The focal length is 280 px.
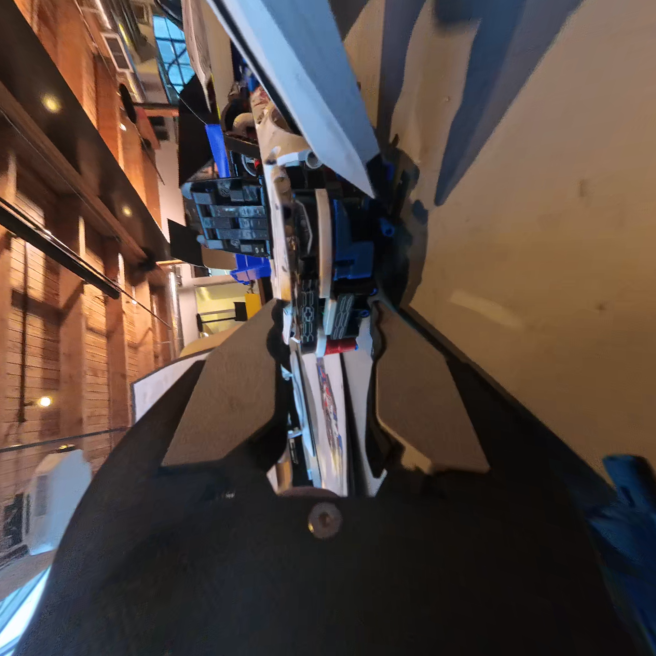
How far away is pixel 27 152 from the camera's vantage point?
3.63 m

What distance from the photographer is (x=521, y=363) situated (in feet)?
0.25

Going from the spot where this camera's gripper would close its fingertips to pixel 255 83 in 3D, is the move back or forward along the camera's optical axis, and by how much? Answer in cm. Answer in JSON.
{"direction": "forward", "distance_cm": 3.9}

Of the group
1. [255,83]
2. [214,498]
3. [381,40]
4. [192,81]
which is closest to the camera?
[214,498]

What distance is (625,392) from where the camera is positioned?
0.06 meters

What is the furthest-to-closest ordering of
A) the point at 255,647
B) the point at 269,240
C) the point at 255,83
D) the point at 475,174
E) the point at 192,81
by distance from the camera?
the point at 192,81 → the point at 255,83 → the point at 269,240 → the point at 475,174 → the point at 255,647

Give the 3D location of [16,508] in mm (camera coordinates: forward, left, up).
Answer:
(2276, 2578, -1496)

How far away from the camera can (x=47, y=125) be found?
348.6 cm

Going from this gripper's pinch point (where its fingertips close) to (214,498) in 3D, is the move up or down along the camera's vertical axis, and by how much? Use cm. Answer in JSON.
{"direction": "down", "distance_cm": 5.3}

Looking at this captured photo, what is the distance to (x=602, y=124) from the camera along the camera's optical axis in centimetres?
5.3

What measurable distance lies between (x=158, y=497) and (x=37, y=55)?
5017 millimetres

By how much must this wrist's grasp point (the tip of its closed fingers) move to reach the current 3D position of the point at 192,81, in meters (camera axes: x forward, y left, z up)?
(0.669, 0.403, 0.721)

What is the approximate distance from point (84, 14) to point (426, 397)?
853.2cm

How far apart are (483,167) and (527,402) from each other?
68 millimetres

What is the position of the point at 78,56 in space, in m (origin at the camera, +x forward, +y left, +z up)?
(4.545, 4.127, 4.488)

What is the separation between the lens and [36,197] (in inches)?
153.04

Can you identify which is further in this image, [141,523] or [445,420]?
[445,420]

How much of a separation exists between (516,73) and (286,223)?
0.08m

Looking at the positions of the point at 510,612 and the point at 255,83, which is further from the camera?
the point at 255,83

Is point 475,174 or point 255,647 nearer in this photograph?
point 255,647

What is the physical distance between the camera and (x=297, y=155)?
0.345 ft

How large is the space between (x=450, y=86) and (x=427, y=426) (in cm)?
10.3

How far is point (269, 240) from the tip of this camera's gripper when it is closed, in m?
0.06

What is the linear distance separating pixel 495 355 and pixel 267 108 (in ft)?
0.49

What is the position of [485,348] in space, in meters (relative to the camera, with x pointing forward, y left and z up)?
(0.089, -0.051, -0.007)

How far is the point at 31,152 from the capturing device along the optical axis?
364.5cm

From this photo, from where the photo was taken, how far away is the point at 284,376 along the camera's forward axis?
0.69m
